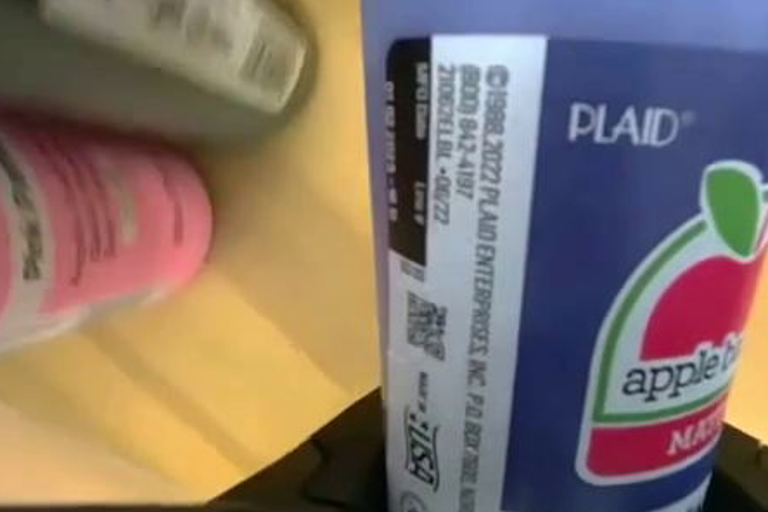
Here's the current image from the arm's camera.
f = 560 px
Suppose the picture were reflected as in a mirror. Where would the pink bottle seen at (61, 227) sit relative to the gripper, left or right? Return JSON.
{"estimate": "right"}
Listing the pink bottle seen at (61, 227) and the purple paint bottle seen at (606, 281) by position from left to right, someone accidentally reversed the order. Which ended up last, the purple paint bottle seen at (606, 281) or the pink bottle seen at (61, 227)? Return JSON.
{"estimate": "the pink bottle"}
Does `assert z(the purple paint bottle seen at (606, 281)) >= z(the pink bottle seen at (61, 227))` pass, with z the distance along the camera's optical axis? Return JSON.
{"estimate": "no"}
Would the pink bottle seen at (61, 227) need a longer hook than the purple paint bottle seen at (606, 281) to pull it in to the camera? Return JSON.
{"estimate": "yes"}
